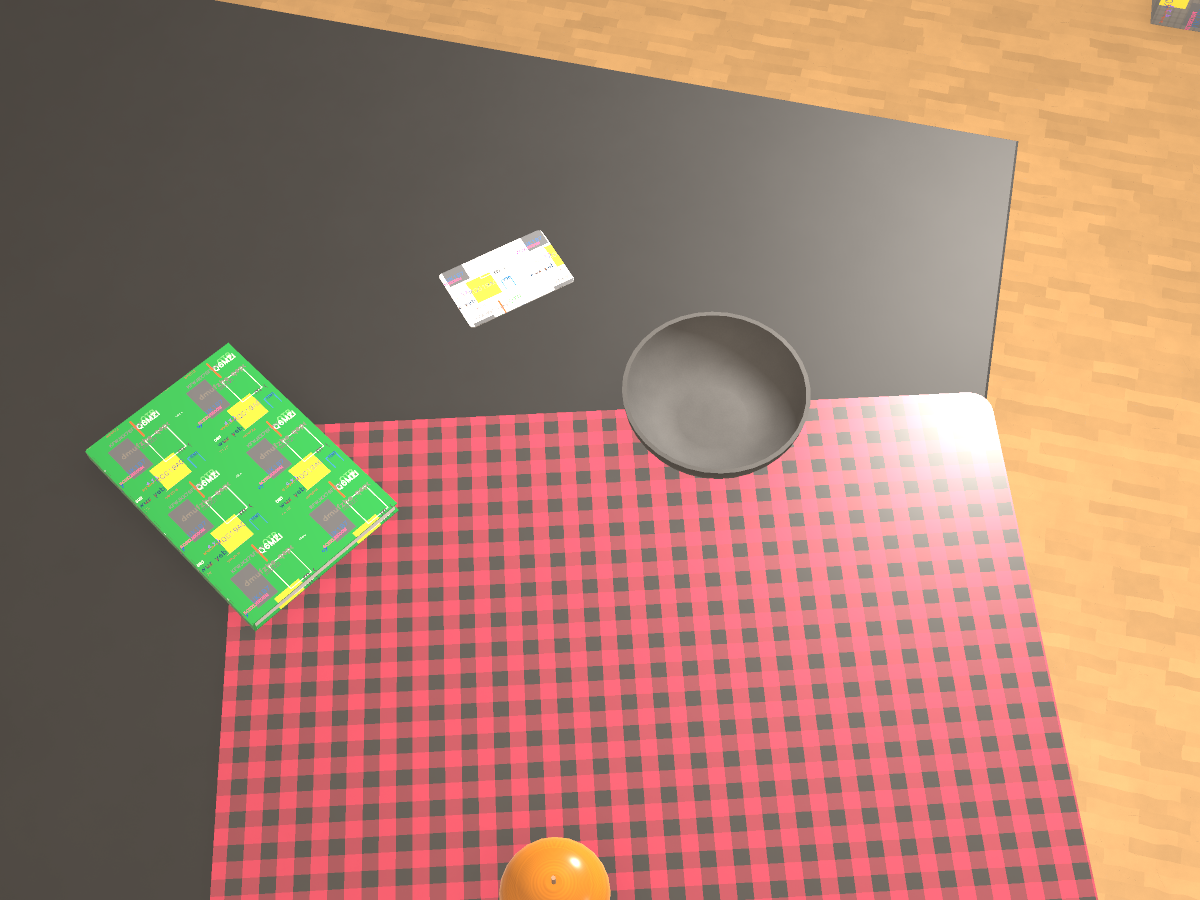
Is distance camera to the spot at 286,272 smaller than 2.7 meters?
yep

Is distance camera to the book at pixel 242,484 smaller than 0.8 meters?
nope

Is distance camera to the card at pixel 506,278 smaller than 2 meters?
yep

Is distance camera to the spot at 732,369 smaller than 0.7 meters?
nope

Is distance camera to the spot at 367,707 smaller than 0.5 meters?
nope

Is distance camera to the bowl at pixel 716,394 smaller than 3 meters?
yep

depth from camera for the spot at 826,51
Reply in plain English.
The estimated depth of the spot at 826,51 from the camera is 2.337 meters.

